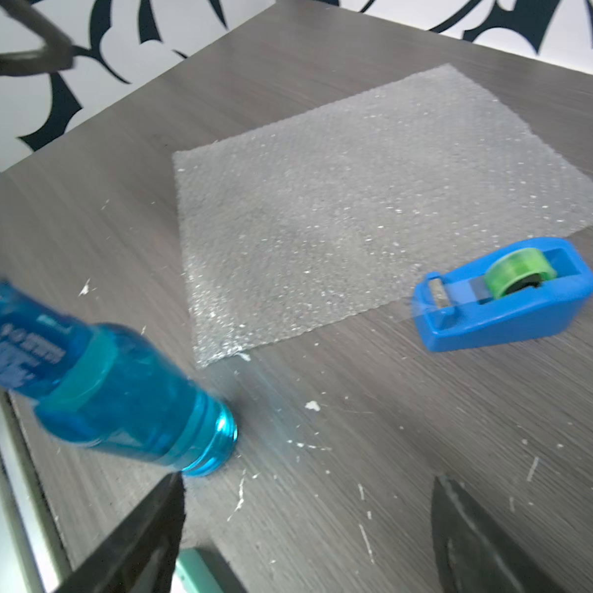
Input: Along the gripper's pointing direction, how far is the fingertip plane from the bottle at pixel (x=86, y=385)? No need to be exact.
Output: 4 centimetres.
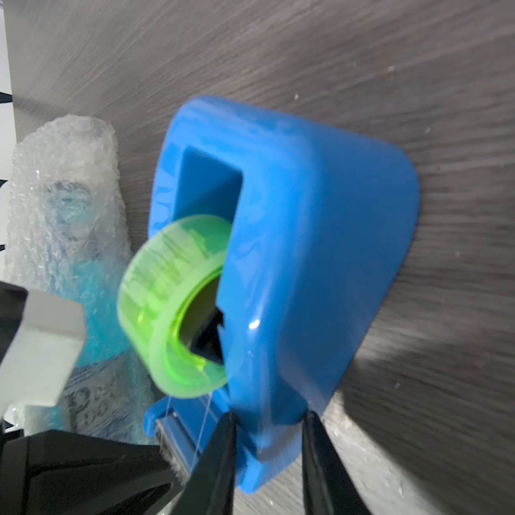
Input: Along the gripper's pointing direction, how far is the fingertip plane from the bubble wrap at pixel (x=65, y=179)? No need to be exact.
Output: 12 centimetres.
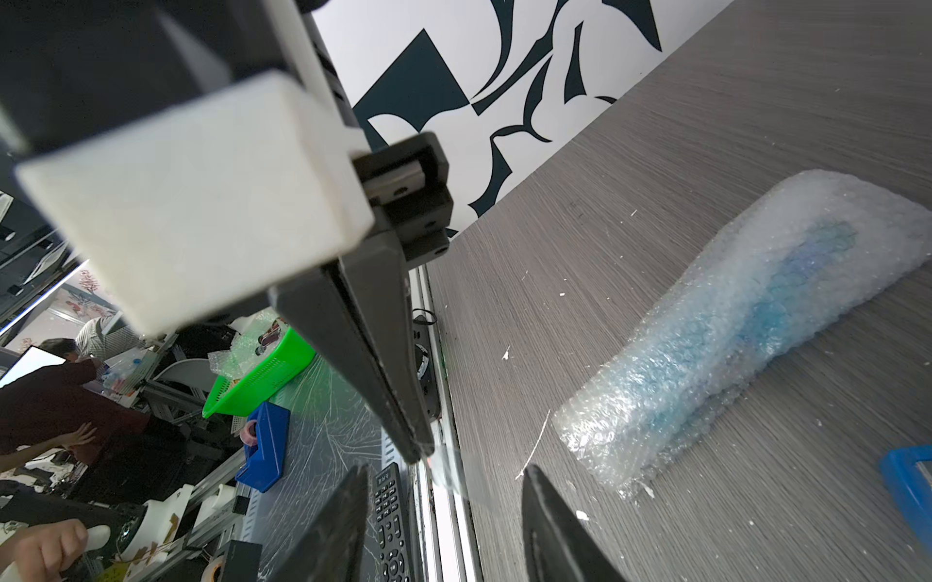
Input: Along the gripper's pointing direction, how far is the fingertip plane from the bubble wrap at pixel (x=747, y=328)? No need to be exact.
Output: 14 centimetres.
